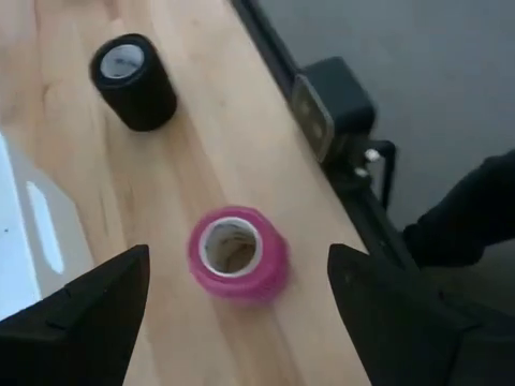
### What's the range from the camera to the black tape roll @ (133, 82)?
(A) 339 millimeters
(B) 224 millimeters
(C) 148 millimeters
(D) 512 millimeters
B

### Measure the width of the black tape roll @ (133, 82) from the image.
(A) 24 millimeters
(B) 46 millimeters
B

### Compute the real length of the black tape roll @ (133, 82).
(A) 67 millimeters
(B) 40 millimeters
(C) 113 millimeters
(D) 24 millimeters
A

